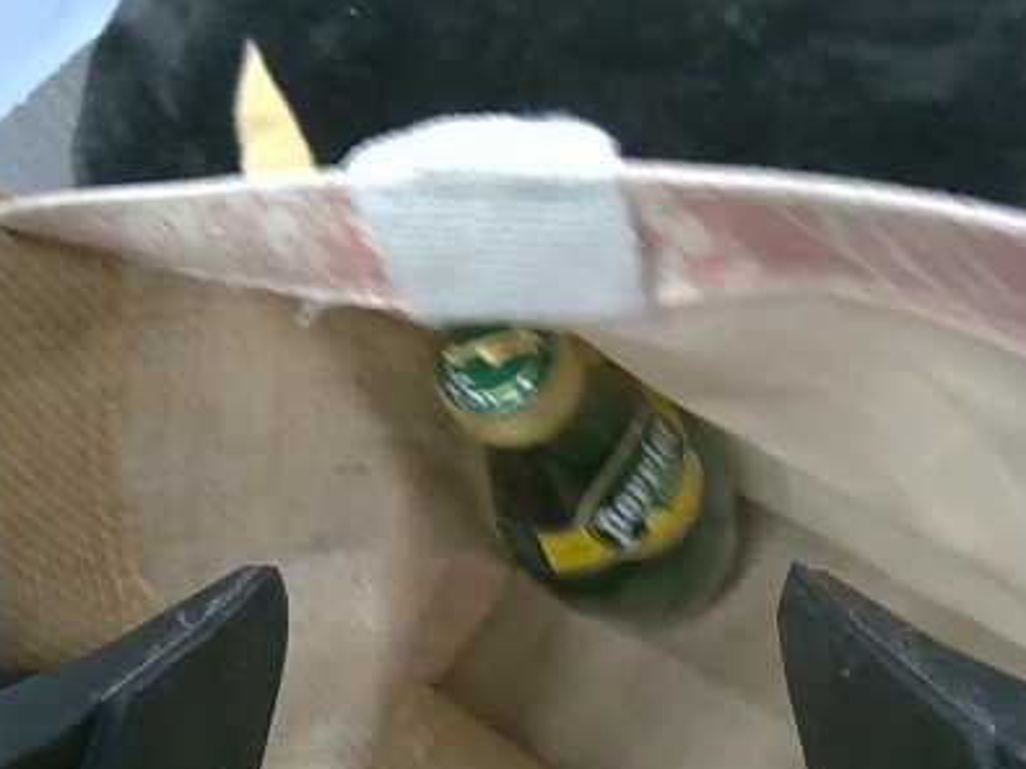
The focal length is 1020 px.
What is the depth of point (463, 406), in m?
0.198
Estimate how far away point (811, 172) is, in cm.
30.6
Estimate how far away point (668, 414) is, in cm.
25.7
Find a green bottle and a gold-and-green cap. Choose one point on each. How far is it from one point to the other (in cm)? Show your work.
Green bottle: at (614, 494), depth ≈ 24.2 cm
Gold-and-green cap: at (510, 383), depth ≈ 19.5 cm
Gap in the image plane ≈ 3.2 cm
Depth gap = 24.2 − 19.5 = 4.7 cm
Total distance = √(gap in the image plane² + depth gap²) = √(3.2² + 4.7²) = 5.7 cm
